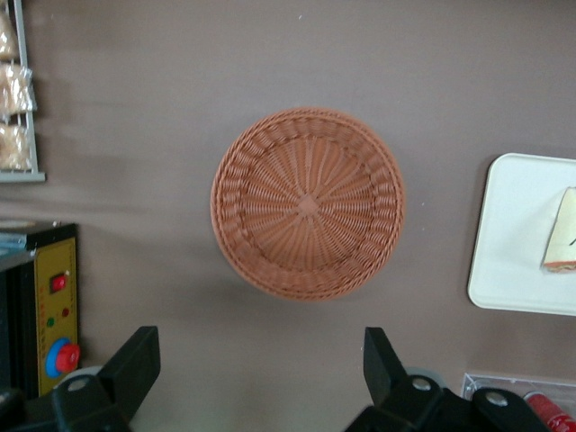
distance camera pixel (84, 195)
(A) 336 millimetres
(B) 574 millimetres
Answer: (B)
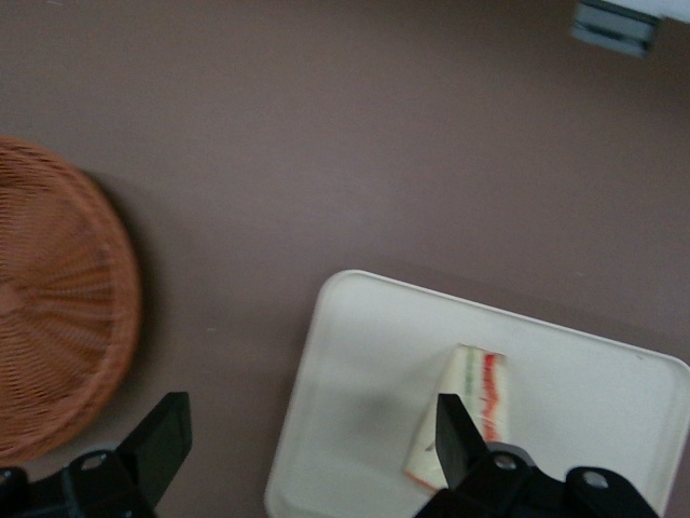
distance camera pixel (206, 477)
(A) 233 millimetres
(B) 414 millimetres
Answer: (B)
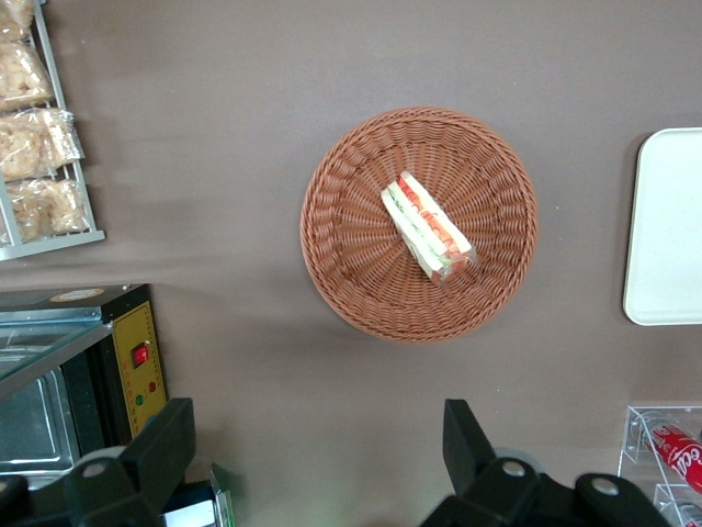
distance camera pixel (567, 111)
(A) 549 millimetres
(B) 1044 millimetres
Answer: (A)
